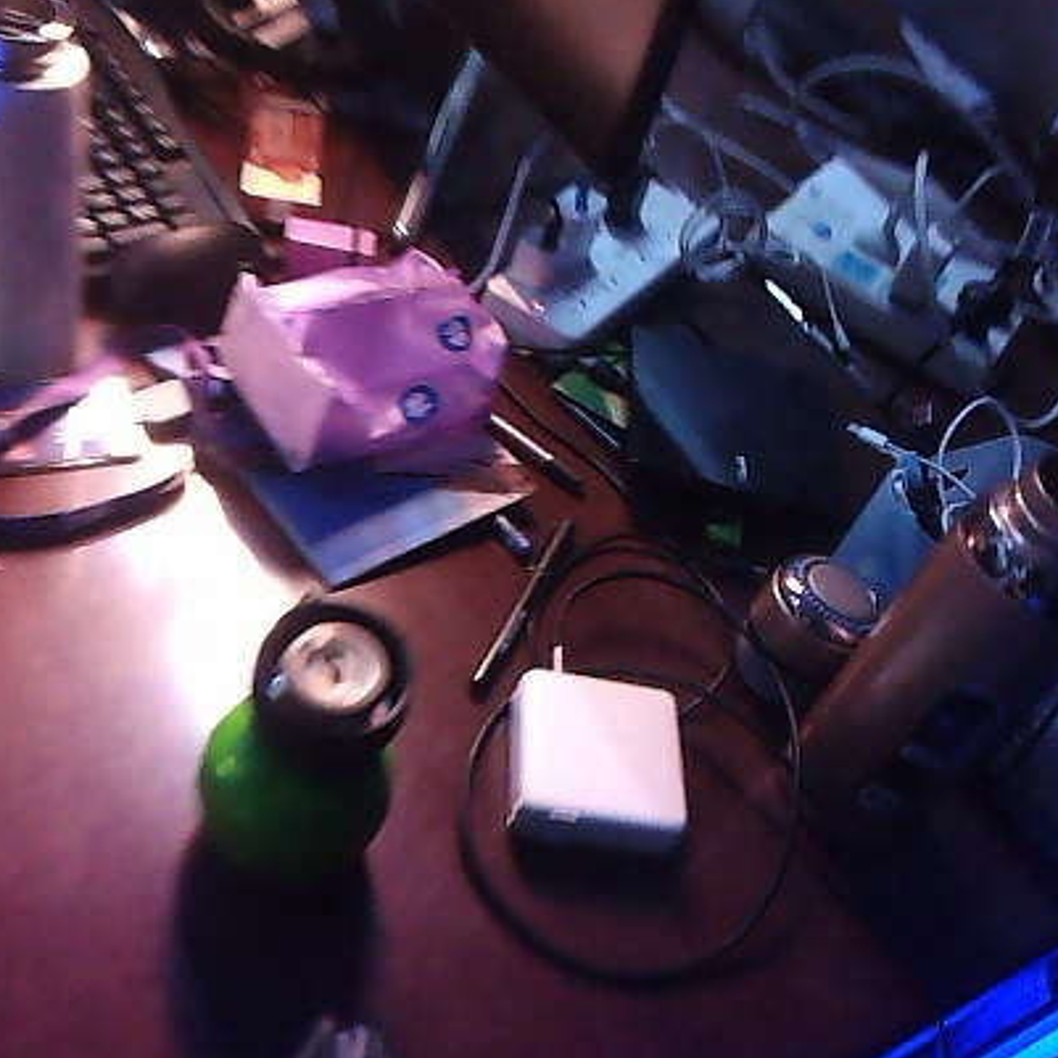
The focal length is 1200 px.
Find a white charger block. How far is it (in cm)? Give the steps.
Pixel: (597, 747)
Opposite edges: (511, 756), (682, 768)
Apparent size = √((682 - 511)² + (768 - 756)²) = 171 px
Physical size ≈ 8.4 cm
Distance from the camera = focal length × physical size / apparent size = 1200 × 8.4 / 171 = 58.9 cm
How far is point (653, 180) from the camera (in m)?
0.936
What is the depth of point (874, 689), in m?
0.549
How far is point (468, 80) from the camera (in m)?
0.912
